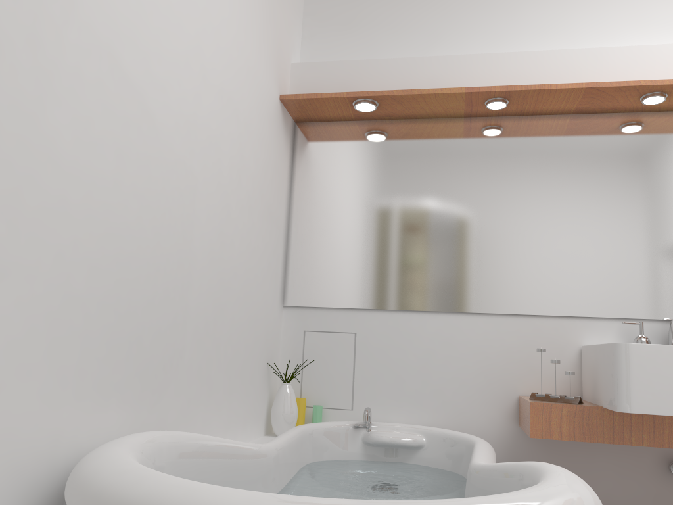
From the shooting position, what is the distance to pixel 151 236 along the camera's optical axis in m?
1.51

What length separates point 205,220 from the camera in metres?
1.83

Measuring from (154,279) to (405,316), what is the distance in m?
1.31

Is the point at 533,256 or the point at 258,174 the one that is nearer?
the point at 258,174

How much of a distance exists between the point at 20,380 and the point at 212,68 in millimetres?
1160

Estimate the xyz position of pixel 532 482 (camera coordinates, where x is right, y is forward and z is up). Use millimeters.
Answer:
(389, 1160, -459)

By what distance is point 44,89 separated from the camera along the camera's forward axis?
1107mm

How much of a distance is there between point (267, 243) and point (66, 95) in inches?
51.5

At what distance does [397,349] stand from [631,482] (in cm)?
104

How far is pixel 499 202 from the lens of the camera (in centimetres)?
255

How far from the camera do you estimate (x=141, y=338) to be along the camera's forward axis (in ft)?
4.81

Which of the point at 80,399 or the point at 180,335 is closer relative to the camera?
the point at 80,399

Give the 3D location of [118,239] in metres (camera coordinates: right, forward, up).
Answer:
(-0.51, 1.36, 0.03)

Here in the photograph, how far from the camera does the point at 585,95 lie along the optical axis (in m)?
2.37

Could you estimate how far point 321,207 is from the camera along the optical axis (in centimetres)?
271

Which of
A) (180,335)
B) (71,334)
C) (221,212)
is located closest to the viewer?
(71,334)

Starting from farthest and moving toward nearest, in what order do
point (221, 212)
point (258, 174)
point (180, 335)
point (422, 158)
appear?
point (422, 158) > point (258, 174) > point (221, 212) > point (180, 335)

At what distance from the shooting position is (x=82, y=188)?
123cm

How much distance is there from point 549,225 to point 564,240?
9cm

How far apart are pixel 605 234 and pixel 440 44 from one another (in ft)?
3.76

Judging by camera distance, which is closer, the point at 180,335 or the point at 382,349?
the point at 180,335

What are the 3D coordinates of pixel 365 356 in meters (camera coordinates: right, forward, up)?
(0.13, 2.56, -0.45)

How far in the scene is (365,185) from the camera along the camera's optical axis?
269cm
